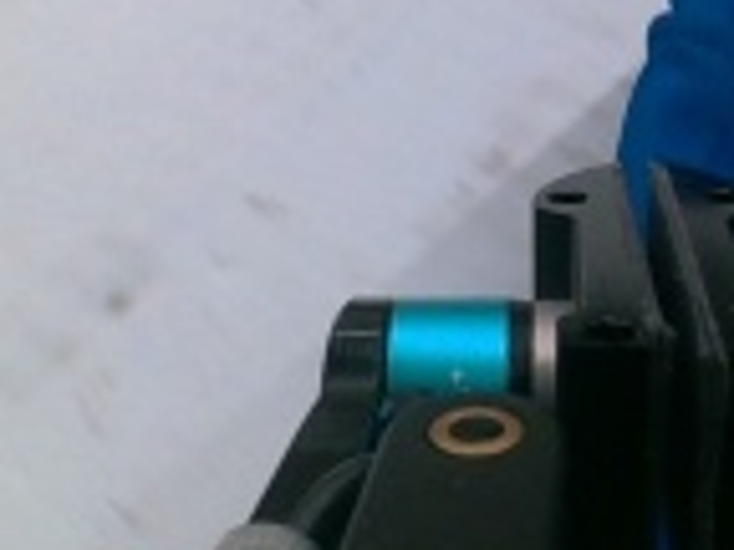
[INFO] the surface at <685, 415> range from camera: 0.087 m
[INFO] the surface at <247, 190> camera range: 0.223 m
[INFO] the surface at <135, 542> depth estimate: 0.184 m
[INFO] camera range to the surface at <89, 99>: 0.240 m
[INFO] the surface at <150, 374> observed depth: 0.201 m
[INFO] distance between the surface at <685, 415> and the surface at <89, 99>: 0.180 m
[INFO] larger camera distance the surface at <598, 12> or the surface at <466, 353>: The surface at <598, 12>
